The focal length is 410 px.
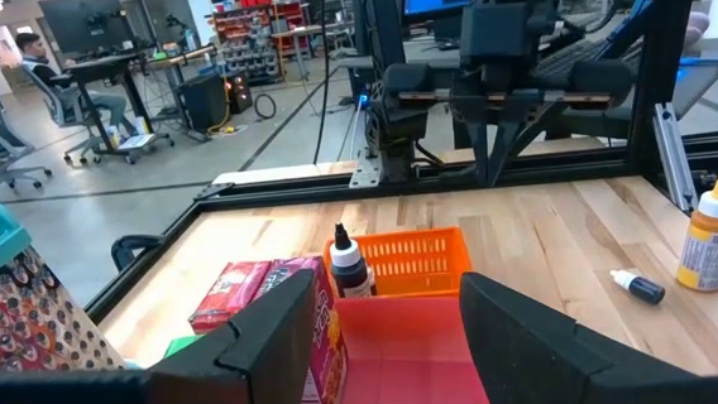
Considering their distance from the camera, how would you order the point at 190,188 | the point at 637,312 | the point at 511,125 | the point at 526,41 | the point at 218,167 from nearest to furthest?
the point at 526,41, the point at 511,125, the point at 637,312, the point at 190,188, the point at 218,167

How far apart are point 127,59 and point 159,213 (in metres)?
1.724

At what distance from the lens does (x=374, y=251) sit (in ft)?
1.557

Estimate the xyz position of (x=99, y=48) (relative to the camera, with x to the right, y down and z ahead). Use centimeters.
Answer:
(-224.8, -132.8, 351.0)

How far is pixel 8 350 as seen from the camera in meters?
0.284

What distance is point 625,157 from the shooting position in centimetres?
62.0

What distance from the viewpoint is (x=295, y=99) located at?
15.895 ft

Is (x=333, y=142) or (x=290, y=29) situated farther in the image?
(x=290, y=29)

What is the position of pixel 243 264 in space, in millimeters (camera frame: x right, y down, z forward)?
(-95, 51, 332)

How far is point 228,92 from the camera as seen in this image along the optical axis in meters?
4.544

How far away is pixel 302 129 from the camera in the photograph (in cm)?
392.0

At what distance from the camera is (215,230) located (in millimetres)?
671

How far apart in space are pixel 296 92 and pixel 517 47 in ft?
16.456

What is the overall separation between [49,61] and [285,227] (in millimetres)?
4342

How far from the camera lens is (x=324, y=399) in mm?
306

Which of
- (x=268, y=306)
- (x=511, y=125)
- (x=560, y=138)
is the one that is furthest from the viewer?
(x=560, y=138)

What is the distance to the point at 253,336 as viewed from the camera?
68mm

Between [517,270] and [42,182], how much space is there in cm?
459.6

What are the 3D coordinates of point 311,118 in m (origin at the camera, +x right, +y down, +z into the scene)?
(-0.488, -0.858, 4.219)

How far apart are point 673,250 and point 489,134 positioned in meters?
0.278

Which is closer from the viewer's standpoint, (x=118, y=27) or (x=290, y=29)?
(x=118, y=27)

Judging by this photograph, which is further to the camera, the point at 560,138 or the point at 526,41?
the point at 560,138
